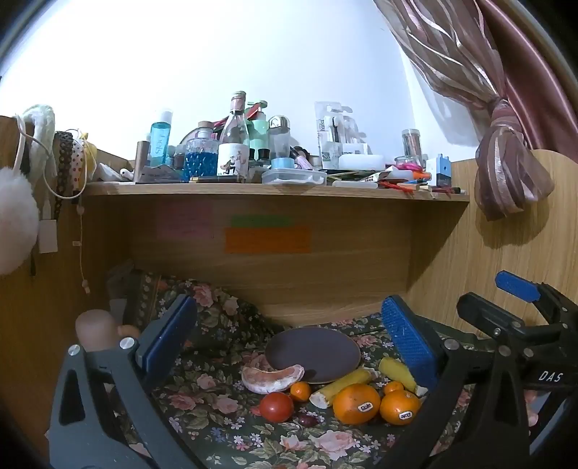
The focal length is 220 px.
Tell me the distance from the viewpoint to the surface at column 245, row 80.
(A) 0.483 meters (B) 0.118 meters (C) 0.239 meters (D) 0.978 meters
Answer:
(A) 0.483 meters
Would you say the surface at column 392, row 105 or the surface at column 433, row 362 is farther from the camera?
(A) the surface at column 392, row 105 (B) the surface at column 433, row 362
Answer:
(A) the surface at column 392, row 105
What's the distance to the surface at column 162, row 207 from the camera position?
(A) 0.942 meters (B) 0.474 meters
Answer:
(B) 0.474 meters
